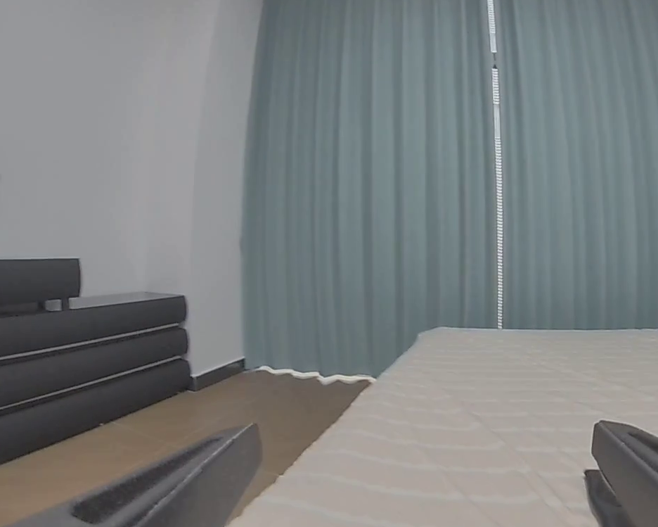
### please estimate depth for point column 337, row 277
Roughly 2.20 meters.

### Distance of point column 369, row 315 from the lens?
2.13 meters from the camera.

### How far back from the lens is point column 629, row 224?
The depth is 1.51 meters.

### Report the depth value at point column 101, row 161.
Depth: 1.92 meters.

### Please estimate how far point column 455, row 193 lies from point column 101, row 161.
1.99 meters

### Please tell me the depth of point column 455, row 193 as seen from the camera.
Somewhere near 1.91 meters.

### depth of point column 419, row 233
Estimated at 2.00 meters.

